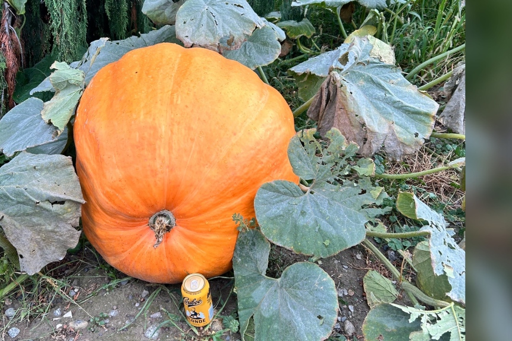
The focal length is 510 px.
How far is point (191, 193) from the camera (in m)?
1.167
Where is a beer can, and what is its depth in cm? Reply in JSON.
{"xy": [197, 300], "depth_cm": 114.8}
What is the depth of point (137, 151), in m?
1.151
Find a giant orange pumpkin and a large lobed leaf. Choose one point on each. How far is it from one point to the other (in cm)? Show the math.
Giant orange pumpkin: at (176, 159), depth ≈ 115.2 cm
Large lobed leaf: at (371, 102), depth ≈ 132.3 cm
Gap in the image plane ≈ 52.2 cm
Depth gap = 132.3 − 115.2 = 17.1 cm
Straight-line distance = √(gap in the image plane² + depth gap²) = √(52.2² + 17.1²) = 54.9 cm
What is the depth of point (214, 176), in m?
1.161
